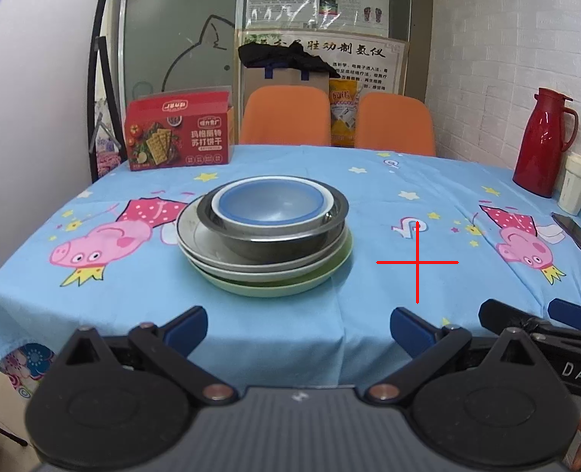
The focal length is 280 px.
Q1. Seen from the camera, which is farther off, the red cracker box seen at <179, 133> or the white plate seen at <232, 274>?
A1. the red cracker box

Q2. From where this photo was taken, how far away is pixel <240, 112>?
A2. approx. 140.8cm

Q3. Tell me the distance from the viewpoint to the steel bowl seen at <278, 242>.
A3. approx. 22.1cm

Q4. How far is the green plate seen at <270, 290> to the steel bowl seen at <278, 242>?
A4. approx. 4.0cm

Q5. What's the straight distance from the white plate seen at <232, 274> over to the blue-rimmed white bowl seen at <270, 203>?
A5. approx. 10.2cm

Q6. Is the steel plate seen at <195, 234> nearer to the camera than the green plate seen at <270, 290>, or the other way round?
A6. the green plate

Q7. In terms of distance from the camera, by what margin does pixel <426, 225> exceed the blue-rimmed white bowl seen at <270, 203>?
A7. approx. 6.5cm

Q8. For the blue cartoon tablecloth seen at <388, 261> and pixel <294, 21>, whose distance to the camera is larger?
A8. pixel <294, 21>

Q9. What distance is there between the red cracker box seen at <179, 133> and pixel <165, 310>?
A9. approx. 41.2cm

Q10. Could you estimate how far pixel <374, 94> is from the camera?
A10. approx. 103.8cm

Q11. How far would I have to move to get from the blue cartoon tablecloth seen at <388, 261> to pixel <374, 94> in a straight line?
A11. approx. 100.0cm

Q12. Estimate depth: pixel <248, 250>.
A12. approx. 23.1cm

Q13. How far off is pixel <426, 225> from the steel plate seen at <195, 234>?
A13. approx. 29.8cm

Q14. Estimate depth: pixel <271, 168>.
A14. approx. 53.4cm

